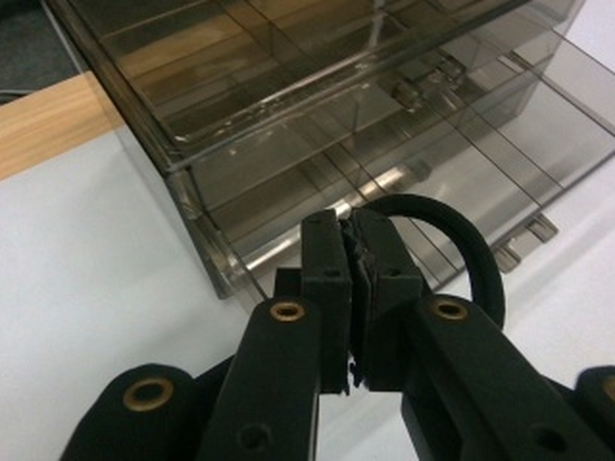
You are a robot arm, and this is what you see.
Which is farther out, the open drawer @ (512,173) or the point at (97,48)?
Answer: The open drawer @ (512,173)
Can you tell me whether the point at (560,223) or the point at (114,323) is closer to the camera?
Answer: The point at (114,323)
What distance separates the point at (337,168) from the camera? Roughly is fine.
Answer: 19 cm
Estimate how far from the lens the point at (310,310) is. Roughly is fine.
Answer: 7 cm
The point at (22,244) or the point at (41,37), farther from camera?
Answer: The point at (41,37)
